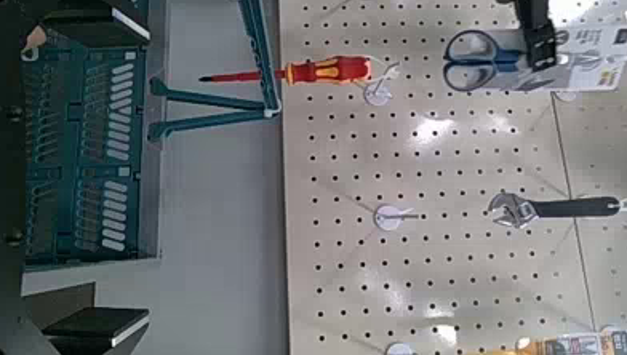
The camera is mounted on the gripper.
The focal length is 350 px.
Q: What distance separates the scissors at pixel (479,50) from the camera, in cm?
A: I'd say 41.7 centimetres.
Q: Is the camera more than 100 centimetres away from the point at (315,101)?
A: No.
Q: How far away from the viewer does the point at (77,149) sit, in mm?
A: It's about 325 millimetres away.
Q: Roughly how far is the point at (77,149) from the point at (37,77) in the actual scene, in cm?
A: That's roughly 8.6 centimetres.
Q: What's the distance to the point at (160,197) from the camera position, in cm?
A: Around 32.1 centimetres.
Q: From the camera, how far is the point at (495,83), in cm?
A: About 42.7 centimetres.
